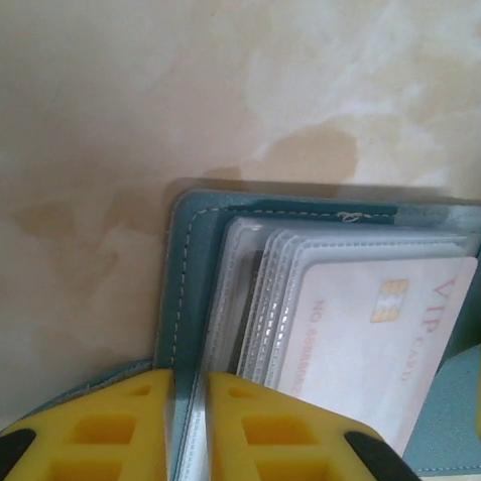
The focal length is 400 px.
**I want to know how far the pale card @ (373, 338) is from the camera. Measure in m. Roughly is fine.**
Approximately 0.10 metres.

**Across and up/down, how far is the pale card @ (373, 338) from where the TCP is pointing? Measure in m. Roughly is fine.**
0.05 metres right, then 0.01 metres up.

